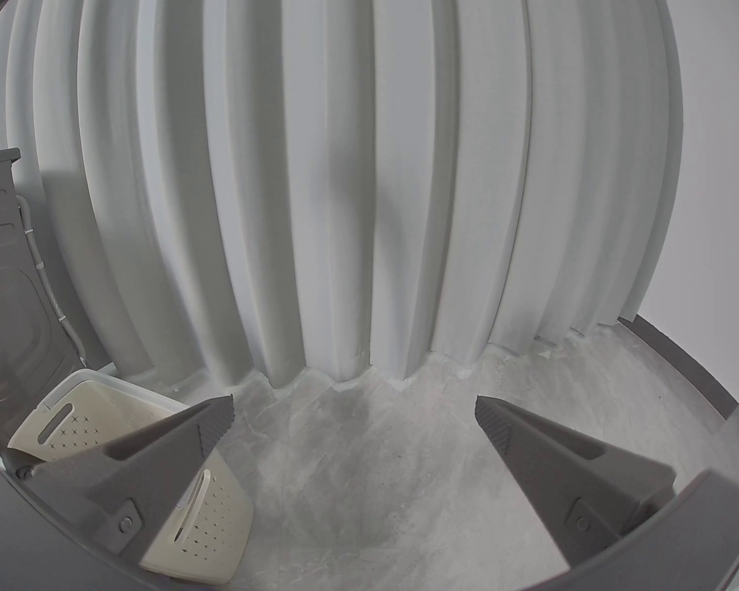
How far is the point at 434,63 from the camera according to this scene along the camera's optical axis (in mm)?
399

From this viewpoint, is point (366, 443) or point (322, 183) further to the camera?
point (366, 443)

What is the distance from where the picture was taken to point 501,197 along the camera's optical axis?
597 millimetres

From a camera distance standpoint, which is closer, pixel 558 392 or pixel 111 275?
pixel 111 275

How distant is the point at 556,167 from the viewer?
0.59m

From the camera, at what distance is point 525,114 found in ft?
1.55

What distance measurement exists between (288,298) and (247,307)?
11.6 cm

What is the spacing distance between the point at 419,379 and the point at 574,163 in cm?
81.6

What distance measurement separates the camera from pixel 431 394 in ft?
2.63

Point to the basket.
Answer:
(86, 409)

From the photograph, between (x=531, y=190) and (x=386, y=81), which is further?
(x=531, y=190)

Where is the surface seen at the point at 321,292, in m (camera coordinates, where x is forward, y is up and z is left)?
(0.665, 0.008, 0.124)

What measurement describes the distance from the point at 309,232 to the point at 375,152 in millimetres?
249

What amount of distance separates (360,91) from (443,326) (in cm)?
72.5

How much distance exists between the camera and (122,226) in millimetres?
479

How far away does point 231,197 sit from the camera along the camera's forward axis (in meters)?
0.49

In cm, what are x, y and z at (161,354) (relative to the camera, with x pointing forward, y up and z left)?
(67.7, -20.9, 66.5)

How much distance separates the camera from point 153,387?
0.72 m
